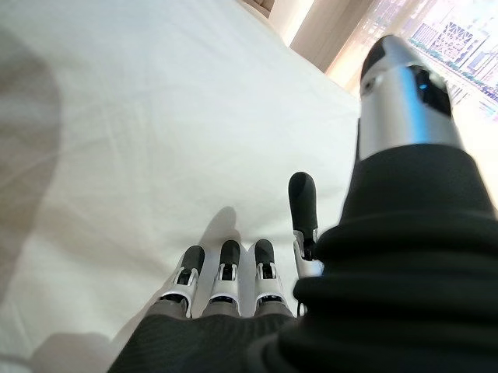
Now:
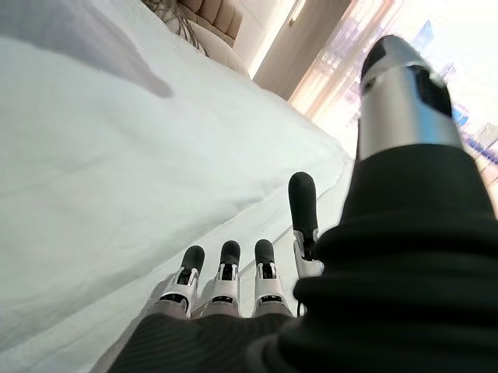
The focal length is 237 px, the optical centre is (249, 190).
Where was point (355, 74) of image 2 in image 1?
hidden
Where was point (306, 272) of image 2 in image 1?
on the gripper
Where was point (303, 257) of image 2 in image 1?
on the gripper
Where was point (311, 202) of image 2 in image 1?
on the gripper
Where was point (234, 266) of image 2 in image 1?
on the gripper
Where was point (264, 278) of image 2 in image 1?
on the gripper
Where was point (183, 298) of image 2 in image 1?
on the gripper
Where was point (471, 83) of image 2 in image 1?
out of view
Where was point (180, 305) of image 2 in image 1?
on the gripper
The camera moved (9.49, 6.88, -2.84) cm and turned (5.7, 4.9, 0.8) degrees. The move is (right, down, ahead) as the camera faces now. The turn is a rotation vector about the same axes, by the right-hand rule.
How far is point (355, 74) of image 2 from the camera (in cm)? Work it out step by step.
In image 1: hidden, so can't triangulate
Depth ≈ 256.4 cm
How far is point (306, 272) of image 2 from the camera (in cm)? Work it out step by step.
In image 1: it moves with the camera, so can't triangulate
Depth ≈ 10.4 cm
